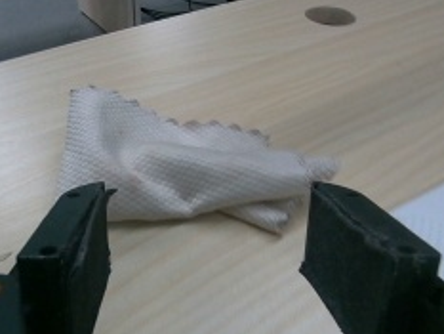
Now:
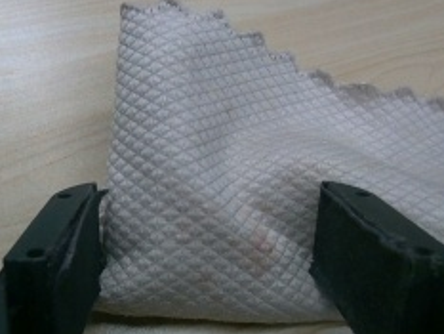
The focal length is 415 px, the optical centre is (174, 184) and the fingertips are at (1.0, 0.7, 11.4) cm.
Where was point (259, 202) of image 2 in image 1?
[136, 167]
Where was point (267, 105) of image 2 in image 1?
[142, 133]
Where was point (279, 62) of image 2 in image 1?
[147, 114]
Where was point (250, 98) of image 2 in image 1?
[132, 129]
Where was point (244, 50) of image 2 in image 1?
[128, 108]
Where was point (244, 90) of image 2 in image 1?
[129, 126]
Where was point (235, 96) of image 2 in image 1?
[124, 127]
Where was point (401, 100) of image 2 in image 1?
[213, 126]
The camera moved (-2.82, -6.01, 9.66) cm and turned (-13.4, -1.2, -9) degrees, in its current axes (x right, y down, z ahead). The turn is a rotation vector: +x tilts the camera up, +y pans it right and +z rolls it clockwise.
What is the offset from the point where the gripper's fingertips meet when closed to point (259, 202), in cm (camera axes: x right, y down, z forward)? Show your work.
Match in image 1: (136, 167)
Lens distortion: small
Without the rotation = (136, 167) rotated by (13.4, 1.2, 9) degrees = (155, 62)
Disparity in y = 62 - 202 = -140 px
Pixels from centre = 62 - 184 = -122 px
Depth = (focal length * move down - pixels from centre * move ahead) / disparity = (415 * (-6.01) - (-122) * 9.66) / (-140) = (-2494.15 - (-1178.52)) / (-140) = -1315.63 / (-140) = 9.4 cm
Right of the camera = (x - centre x) * depth / focal length = (259 - 174) * 9.4 / 415 = 1.9 cm
Down from the camera = (y - centre y) * depth / focal length = (202 - 184) * 9.4 / 415 = 0.4 cm
From the fingertips = (right, down, depth) - fingertips = (1.9, 0.4, 9.4) - (1.0, 0.7, 11.4) = (0.9, -0.3, -2.0) cm
Would closing now pinch that exact spot? yes
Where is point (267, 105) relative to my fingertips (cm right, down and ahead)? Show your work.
Match in image 1: (142, 133)
Lens distortion: small
Without the rotation = (142, 133) rotated by (13.4, 1.2, 9) degrees = (166, 26)
Disparity in x = 166 - 267 = -101 px
Pixels from centre = 166 - 174 = -8 px
Depth = (focal length * move right - pixels from centre * move ahead) / disparity = (415 * (-2.82) - (-8) * 9.66) / (-101) = (-1170.3 - (-77.28)) / (-101) = -1093.02 / (-101) = 10.8 cm
Right of the camera = (x - centre x) * depth / focal length = (267 - 174) * 10.8 / 415 = 2.4 cm
Down from the camera = (y - centre y) * depth / focal length = (105 - 184) * 10.8 / 415 = -2.1 cm
From the fingertips = (right, down, depth) - fingertips = (2.4, -2.1, 10.8) - (1.0, 0.7, 11.4) = (1.4, -2.8, -0.6) cm
Would closing now pinch that exact spot? no
